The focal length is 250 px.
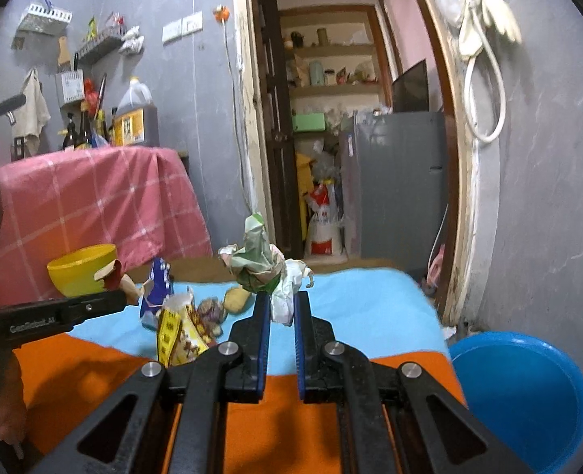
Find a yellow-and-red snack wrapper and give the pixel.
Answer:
(179, 337)

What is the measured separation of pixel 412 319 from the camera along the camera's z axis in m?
0.183

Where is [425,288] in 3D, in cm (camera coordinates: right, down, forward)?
(67.8, 25.7, 111.1)

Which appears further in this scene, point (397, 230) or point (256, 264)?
point (397, 230)

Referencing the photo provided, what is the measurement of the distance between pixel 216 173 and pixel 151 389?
0.786 meters

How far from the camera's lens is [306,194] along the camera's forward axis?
5.595 ft

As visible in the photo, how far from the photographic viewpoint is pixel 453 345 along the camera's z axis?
0.902ft

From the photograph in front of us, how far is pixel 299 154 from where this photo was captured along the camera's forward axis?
1652 mm

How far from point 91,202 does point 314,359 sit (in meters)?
0.513

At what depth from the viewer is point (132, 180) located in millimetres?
486

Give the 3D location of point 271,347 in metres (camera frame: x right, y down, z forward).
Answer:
(-0.017, 0.096, 0.202)

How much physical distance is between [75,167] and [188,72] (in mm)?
563

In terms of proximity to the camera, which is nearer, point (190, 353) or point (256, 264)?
point (256, 264)

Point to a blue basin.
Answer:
(524, 398)

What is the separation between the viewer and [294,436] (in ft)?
0.364

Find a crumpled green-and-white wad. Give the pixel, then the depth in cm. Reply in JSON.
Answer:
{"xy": [260, 260], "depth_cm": 12.2}

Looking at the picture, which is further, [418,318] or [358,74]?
[358,74]

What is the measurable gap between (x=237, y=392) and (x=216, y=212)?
31.24 inches

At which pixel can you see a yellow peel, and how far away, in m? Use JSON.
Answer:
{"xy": [238, 299], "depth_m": 0.278}

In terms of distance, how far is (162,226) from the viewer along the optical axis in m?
0.566

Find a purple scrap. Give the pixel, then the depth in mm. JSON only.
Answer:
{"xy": [211, 309], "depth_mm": 260}

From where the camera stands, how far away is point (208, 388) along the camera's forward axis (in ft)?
0.187
